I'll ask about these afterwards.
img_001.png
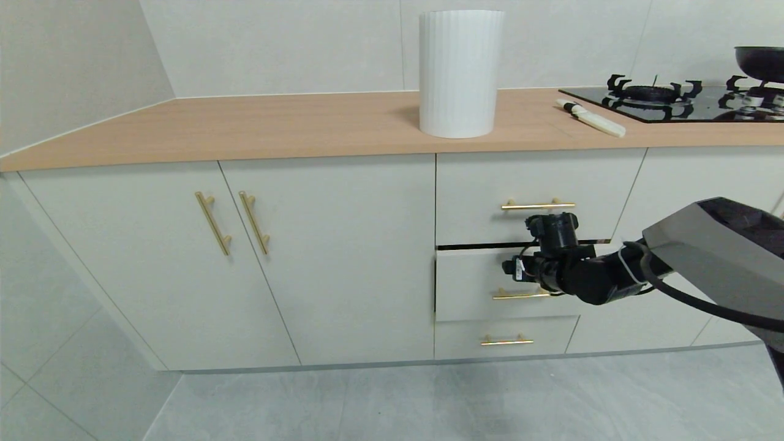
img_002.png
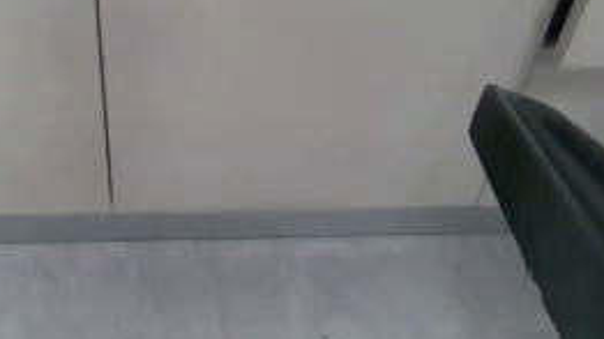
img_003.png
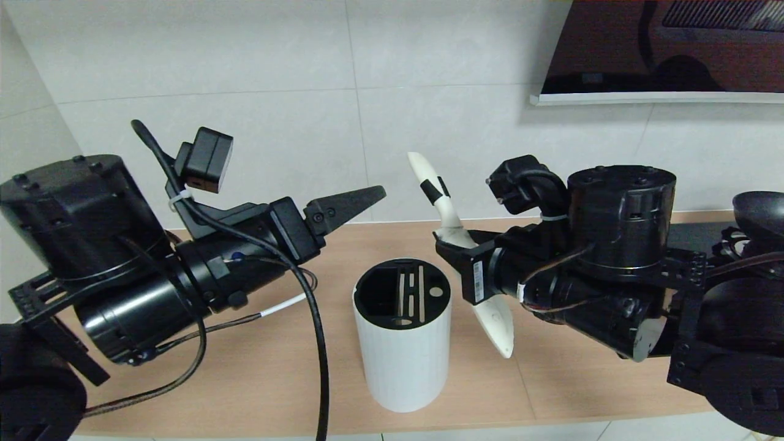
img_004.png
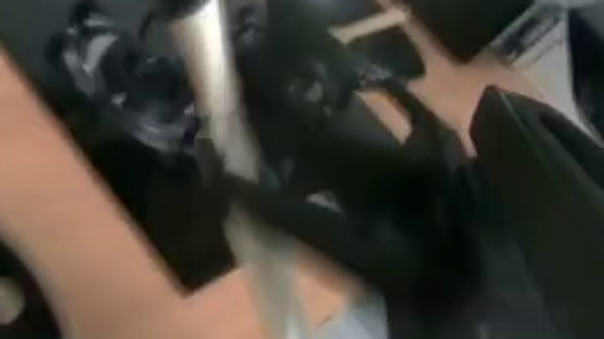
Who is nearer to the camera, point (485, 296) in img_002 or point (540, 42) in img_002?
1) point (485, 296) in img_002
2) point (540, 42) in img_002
2) point (540, 42) in img_002
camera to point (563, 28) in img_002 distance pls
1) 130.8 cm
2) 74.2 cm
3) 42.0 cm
2) 74.2 cm
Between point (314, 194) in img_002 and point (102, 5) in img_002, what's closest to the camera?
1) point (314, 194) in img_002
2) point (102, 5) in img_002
2) point (102, 5) in img_002
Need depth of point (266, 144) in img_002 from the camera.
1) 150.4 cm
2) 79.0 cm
2) 79.0 cm
